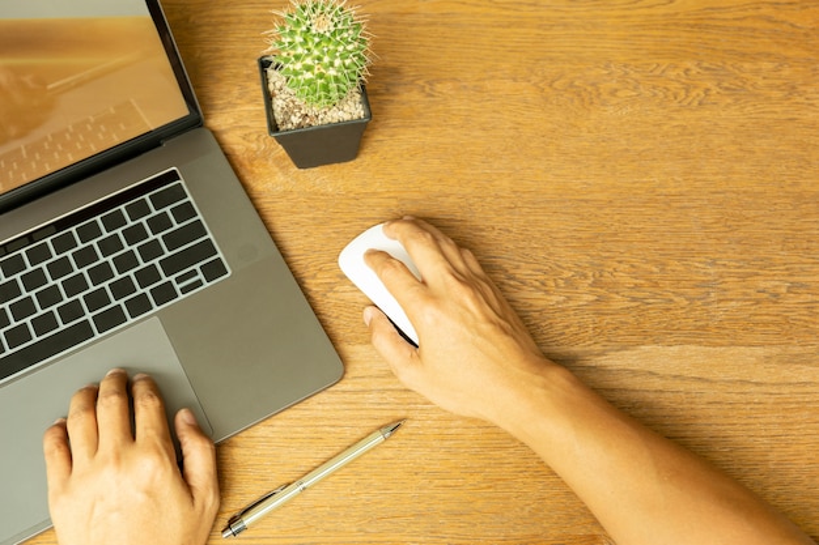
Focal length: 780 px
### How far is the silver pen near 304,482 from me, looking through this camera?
~511 millimetres

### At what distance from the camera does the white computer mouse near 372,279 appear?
~546 millimetres

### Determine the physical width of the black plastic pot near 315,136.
~72 millimetres

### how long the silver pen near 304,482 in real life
~139 millimetres

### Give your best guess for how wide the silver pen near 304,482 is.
~8 millimetres

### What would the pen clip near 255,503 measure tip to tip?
~45 millimetres

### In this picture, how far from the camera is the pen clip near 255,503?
~511 millimetres

